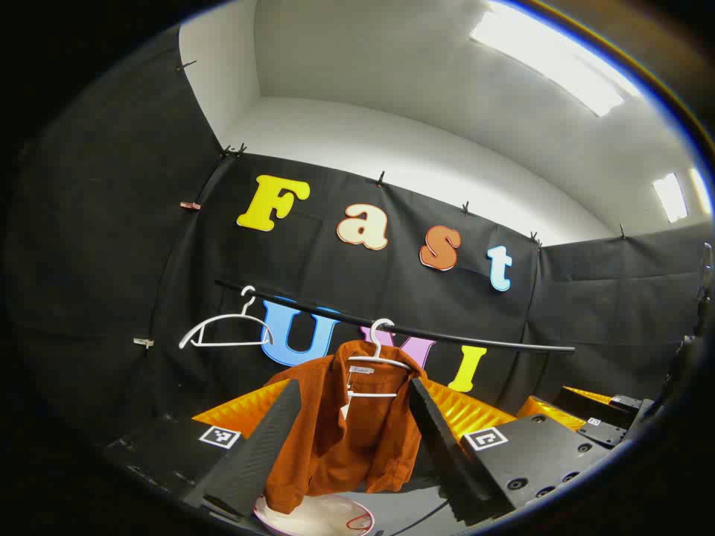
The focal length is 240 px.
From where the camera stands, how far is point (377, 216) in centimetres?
108.8

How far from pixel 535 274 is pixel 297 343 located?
130.3cm

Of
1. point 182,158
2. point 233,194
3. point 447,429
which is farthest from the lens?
point 233,194

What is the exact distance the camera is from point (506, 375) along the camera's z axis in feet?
3.062

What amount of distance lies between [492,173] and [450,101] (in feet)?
2.732

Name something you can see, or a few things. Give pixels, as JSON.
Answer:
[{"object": "rust-orange jacket", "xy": [346, 432]}]

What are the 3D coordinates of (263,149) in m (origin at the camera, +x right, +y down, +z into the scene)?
(-0.781, -1.126, 1.644)

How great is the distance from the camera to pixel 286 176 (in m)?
1.087

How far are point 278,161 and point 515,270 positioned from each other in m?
1.435

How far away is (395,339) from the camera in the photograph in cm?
93.3

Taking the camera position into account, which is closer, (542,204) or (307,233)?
(307,233)

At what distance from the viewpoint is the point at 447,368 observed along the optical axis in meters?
0.927

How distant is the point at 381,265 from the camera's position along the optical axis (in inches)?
40.41

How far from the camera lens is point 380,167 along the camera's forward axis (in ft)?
5.588

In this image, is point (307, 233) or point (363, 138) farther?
point (363, 138)

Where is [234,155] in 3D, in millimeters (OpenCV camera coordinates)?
(-697, -730, 1089)

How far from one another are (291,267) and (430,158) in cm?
157.3

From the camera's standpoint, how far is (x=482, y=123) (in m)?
1.572
